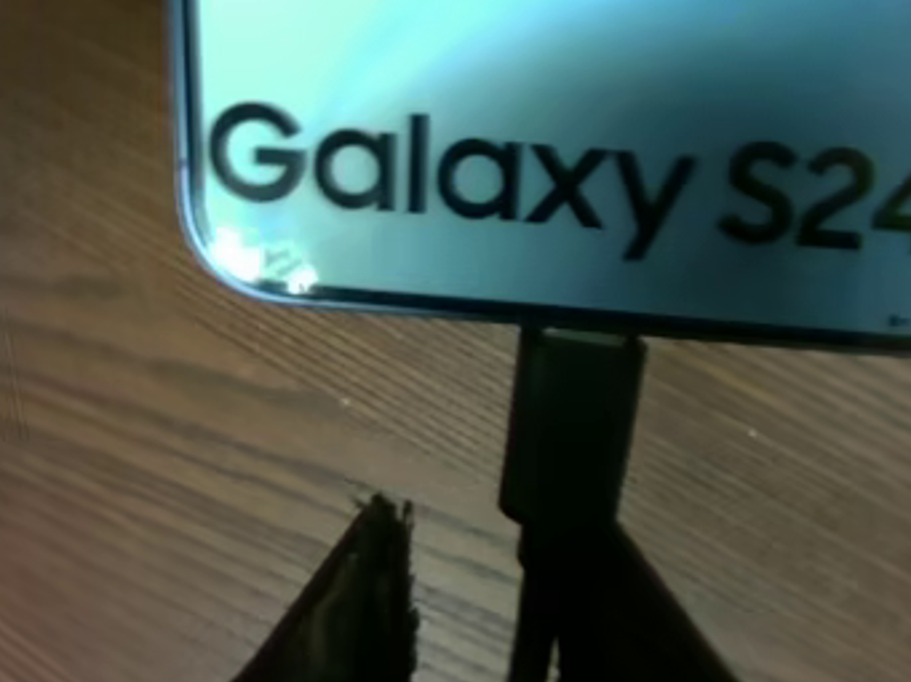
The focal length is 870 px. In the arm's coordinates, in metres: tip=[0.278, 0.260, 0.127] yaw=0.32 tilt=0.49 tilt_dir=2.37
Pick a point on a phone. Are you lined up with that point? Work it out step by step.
Phone: at (631, 14)
Where the gripper would land: (635, 370)
Gap right in the image ≈ 0.015 m
Gap up in the image ≈ 0.052 m
Image right, in the arm's axes = (cos(yaw), sin(yaw)) = (cos(0.32), sin(0.32)) = (0.949, 0.315)
Image up, in the arm's axes = (-sin(yaw), cos(yaw)) = (-0.315, 0.949)
Move = gap right × image right + gap up × image up = 0.015 × (0.949, 0.315) + 0.052 × (-0.315, 0.949) = (-0.002, 0.054) m
New position = tip + move = (0.278, 0.260) + (-0.002, 0.054) = (0.276, 0.314) m
Length of the move = √((-0.002)² + 0.054²) = 0.054 m
Lined up (within 0.02 m)? 0.054 ≥ 0.02, so no
